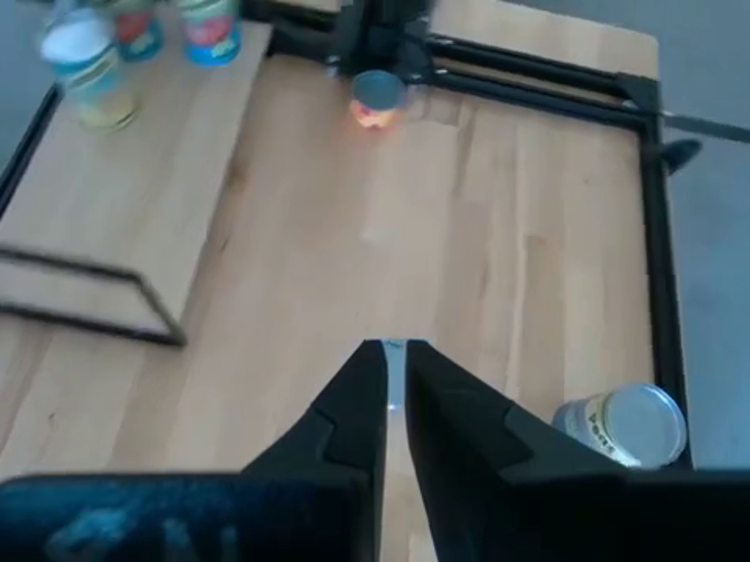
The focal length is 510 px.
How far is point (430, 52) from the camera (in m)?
0.676
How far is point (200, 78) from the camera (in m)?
0.582
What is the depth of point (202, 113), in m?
0.564
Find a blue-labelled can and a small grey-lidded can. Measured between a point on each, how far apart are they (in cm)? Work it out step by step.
Blue-labelled can: pixel (213, 28), depth ≈ 55.0 cm
Small grey-lidded can: pixel (627, 422), depth ≈ 42.4 cm
Offset in the image plane ≈ 54.6 cm
Depth offset = 55.0 - 42.4 = 12.6 cm
Distance = √(offset in the image plane² + depth offset²) = √(54.6² + 12.6²) = 56.0 cm
